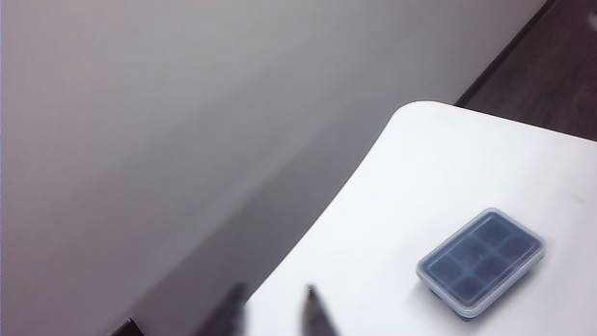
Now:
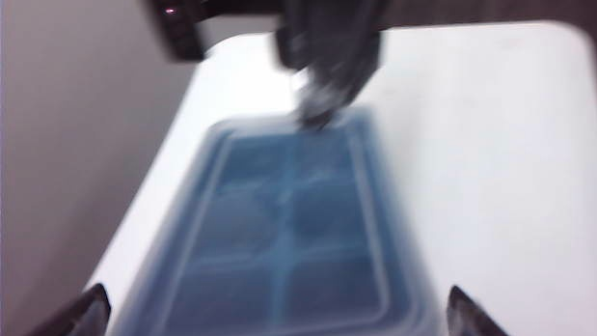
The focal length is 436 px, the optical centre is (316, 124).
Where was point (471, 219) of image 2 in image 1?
out of view
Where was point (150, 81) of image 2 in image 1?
[328, 112]
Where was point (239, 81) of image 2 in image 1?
[427, 143]
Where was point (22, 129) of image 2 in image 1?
[231, 124]
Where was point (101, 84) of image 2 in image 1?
[293, 105]
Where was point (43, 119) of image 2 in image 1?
[247, 120]
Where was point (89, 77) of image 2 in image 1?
[287, 97]
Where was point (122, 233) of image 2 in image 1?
[306, 238]
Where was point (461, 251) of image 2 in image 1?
out of view
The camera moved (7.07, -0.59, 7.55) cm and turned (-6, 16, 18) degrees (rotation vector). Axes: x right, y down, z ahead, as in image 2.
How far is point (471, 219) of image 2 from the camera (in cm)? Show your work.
Match in image 1: out of view, so can't triangulate
Estimated depth ≈ 36.1 cm
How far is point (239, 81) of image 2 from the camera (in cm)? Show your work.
Match in image 1: (427, 143)
Lens distortion: small
Corrected for the turn = (427, 143) rotated by (6, -16, -18) degrees = (298, 82)
Disparity in x = 298 - 239 = 59 px
Pixels from centre = 298 - 316 = -18 px
Depth = (focal length * move right - pixels from centre * move ahead) / disparity = (436 * 7.07 - (-18) * 7.55) / 59 = (3082.52 - (-135.9)) / 59 = 3218.42 / 59 = 54.5 cm
